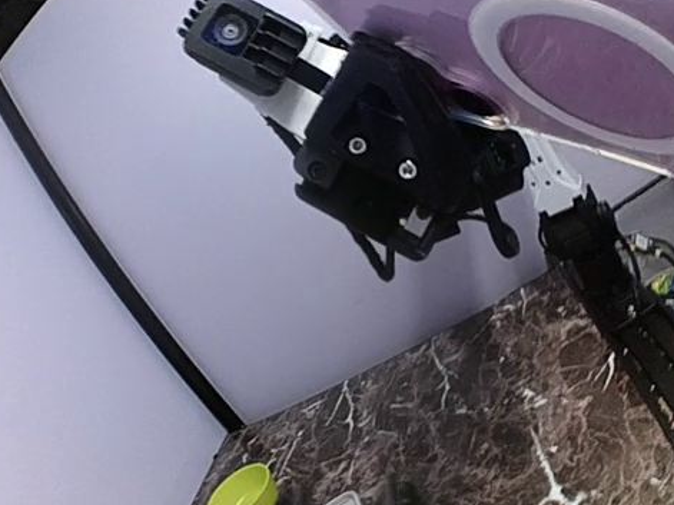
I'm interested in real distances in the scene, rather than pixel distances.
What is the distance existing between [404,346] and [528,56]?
850 mm

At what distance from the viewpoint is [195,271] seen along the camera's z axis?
92.6 centimetres

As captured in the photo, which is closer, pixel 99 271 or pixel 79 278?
pixel 79 278

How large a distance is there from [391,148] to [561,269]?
0.62 m

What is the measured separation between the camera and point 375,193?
0.673 feet

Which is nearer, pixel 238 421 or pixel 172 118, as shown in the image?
pixel 172 118

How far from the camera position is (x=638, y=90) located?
7.4 centimetres

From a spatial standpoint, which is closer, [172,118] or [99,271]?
[172,118]

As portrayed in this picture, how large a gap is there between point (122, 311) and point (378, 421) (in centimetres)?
57.3

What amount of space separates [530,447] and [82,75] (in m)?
0.95

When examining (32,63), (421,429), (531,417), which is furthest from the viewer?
(32,63)

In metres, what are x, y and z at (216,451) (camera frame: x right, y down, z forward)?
(-0.247, 0.410, 0.937)

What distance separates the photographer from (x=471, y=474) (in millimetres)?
473

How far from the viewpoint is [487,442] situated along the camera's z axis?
1.643 ft

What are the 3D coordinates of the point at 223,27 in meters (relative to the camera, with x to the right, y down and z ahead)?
(-0.050, -0.098, 0.196)

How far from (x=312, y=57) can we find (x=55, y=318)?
0.77 meters

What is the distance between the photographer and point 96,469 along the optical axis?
67.5 cm

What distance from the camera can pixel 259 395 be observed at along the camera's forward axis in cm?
100.6

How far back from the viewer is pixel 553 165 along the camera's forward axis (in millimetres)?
509

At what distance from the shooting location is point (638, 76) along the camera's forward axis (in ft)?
0.23

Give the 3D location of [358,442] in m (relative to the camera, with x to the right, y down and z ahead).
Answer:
(0.030, 0.267, 0.656)

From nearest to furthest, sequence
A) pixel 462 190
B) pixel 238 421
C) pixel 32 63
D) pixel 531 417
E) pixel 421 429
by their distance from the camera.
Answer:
pixel 462 190 → pixel 531 417 → pixel 421 429 → pixel 32 63 → pixel 238 421
